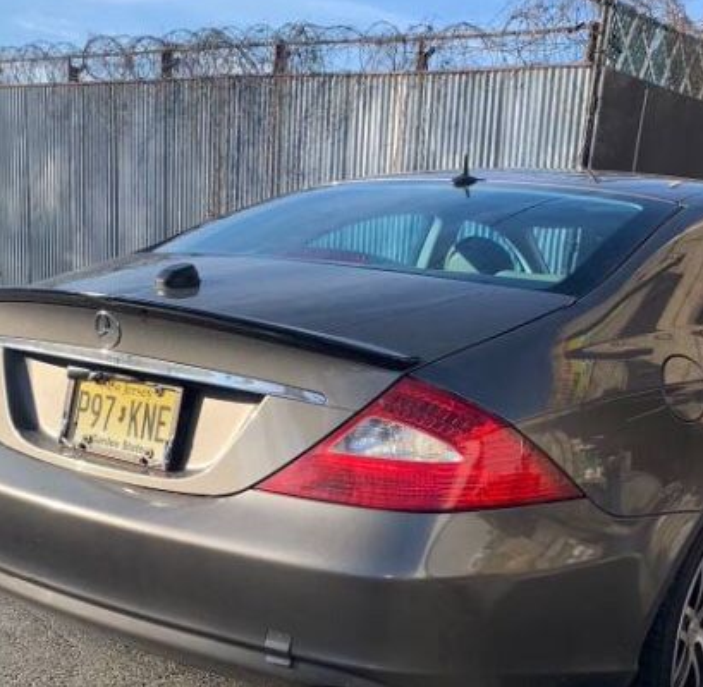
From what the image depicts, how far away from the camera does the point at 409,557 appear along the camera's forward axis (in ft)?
6.50

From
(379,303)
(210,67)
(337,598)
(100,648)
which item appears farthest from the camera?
(210,67)

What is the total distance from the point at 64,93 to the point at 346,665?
1098cm

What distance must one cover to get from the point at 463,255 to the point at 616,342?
657 millimetres

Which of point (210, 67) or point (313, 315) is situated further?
point (210, 67)

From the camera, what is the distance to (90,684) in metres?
3.00

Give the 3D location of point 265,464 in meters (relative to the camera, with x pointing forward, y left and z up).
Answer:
(2.12, 0.17, -0.25)

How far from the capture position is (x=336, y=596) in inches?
78.8

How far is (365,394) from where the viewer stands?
2.07m

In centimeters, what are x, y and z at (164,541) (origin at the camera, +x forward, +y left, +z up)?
(217, 39, -41)

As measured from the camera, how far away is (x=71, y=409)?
96.1 inches

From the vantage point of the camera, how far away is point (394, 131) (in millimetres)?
9170

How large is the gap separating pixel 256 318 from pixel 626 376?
2.77ft

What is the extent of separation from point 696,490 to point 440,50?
685cm

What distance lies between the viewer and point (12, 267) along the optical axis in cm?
1300

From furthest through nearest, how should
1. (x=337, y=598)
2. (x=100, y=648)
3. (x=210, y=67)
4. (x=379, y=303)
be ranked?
(x=210, y=67)
(x=100, y=648)
(x=379, y=303)
(x=337, y=598)

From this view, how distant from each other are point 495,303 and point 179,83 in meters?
8.99

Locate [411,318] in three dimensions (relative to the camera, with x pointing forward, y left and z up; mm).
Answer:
(2269, -132, 55)

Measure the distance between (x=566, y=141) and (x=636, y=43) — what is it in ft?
3.27

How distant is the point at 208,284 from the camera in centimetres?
257

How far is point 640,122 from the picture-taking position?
8.18 m

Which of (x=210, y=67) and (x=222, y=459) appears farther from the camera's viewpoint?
(x=210, y=67)

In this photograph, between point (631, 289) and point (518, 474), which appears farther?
point (631, 289)
